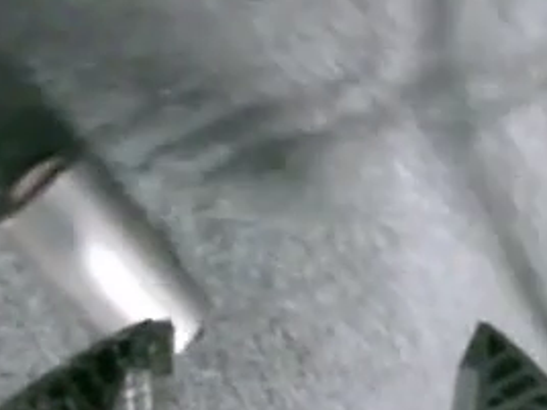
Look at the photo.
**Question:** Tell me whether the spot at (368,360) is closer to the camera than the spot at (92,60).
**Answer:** No.

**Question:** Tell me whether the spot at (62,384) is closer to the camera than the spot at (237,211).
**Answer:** Yes.

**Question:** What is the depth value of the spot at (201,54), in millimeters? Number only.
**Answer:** 146

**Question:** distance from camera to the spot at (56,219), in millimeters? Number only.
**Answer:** 155

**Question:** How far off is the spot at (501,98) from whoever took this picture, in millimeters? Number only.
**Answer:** 152

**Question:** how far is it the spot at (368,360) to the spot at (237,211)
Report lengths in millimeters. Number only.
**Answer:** 41

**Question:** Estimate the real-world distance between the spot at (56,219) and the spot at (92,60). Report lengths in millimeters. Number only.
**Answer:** 28

